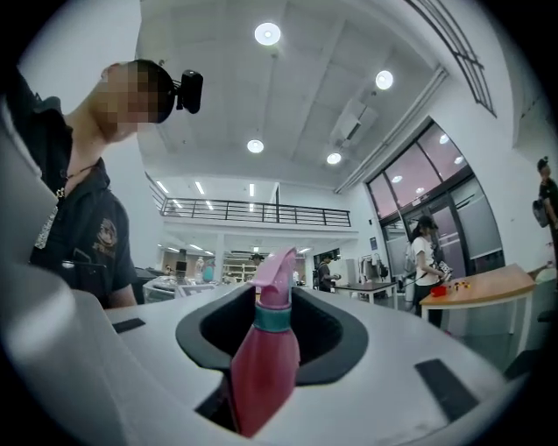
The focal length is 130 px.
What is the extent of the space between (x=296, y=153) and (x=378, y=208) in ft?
10.393

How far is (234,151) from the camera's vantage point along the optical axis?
3730 mm

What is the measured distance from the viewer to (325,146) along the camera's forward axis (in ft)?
11.861

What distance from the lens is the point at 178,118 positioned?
240.9 cm

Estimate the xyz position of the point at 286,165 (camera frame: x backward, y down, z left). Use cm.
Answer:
(-418.0, -192.8, -24.0)

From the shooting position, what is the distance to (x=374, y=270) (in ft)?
11.099

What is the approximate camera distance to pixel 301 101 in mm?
2481

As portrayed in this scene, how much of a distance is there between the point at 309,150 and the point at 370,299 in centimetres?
409.3

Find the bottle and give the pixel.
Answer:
(261,371)

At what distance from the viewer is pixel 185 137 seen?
2933 mm

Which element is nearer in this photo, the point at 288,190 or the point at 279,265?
the point at 279,265

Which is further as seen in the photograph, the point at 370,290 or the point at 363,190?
the point at 363,190

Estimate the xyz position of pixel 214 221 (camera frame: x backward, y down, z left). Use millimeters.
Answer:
(-3429, -44, 1793)

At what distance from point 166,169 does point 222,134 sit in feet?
6.999

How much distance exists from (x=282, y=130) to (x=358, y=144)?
2.470 m

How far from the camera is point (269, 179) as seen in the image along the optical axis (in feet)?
13.209

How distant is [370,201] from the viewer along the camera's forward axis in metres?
3.859

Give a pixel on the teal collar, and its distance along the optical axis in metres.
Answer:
(271, 318), 0.091 metres

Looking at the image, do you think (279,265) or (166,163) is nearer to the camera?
(279,265)
